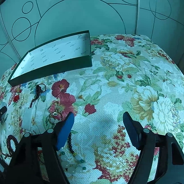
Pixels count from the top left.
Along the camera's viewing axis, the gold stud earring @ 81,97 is one hundred sixty-nine millimetres out.
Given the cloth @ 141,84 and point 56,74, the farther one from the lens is point 56,74.
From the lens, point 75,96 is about one hundred seventy-three millimetres away.
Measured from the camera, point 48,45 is three hundred thirty-one millimetres away.
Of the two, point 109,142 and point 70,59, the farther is point 70,59.
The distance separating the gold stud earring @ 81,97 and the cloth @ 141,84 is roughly one hundred twenty-eight millimetres.
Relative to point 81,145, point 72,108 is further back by thirty-eight millimetres.
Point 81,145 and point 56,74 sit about one hundred eighty-four millimetres from each other.
